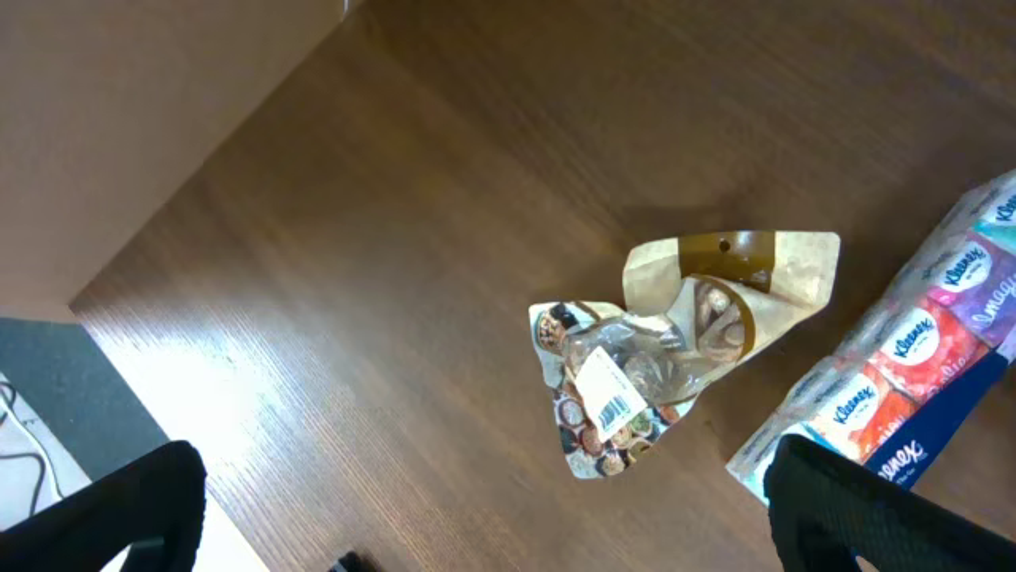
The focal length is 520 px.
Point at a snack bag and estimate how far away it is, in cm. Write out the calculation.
Location: (724, 286)
Opposite edges: (554, 400), (838, 241)
Span in pixels = √((838 - 554)² + (400 - 241)²) = 325 px
Physical span ≈ 20.5 cm
Depth = focal length × physical span / span in pixels = 520 × 20.5 / 325 = 32.8 cm
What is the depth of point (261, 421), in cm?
43.1
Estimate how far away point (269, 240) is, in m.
0.461
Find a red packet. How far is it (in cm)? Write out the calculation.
Location: (929, 350)
Opposite edges: (897, 385), (958, 320)
Span in pixels = √((958 - 897)² + (385 - 320)²) = 89 px
Physical span ≈ 5.5 cm
Depth = focal length × physical span / span in pixels = 520 × 5.5 / 89 = 32.1 cm
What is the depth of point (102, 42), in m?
0.354
